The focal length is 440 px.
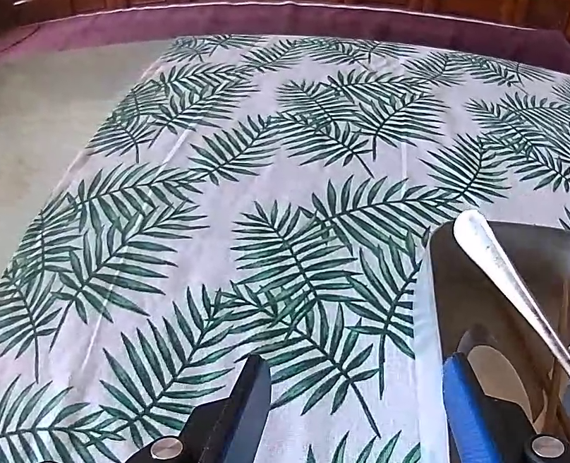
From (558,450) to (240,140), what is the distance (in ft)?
1.186

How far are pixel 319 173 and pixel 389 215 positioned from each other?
0.072 metres

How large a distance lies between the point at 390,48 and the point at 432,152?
254 mm

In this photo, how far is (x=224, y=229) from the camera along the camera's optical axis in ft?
1.026

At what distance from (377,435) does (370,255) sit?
12.5 cm

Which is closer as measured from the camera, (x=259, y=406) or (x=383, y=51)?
(x=259, y=406)

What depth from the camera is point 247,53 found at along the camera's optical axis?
53.8 centimetres

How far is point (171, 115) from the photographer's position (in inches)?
17.01

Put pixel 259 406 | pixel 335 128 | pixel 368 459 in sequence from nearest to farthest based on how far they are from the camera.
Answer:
pixel 259 406 → pixel 368 459 → pixel 335 128

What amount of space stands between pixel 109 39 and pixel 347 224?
937mm

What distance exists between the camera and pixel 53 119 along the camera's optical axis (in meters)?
0.452

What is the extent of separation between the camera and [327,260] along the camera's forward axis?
0.941ft

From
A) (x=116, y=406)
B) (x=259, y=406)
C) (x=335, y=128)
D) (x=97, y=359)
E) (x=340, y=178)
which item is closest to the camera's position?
(x=259, y=406)

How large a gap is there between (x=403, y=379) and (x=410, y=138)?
24.2 centimetres

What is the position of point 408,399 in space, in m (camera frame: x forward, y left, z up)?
(0.216, -0.065, -0.091)

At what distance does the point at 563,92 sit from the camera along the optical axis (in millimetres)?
484

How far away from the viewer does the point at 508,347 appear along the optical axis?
229 millimetres

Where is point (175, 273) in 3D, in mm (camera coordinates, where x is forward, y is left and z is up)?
(285, 74, -27)

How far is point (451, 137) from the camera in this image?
390 millimetres

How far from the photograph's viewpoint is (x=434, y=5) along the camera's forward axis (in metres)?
1.045

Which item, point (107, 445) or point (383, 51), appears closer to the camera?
point (107, 445)

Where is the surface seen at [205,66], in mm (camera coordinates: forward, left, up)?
(512, 104, 205)

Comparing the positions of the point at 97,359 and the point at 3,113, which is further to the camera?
the point at 3,113
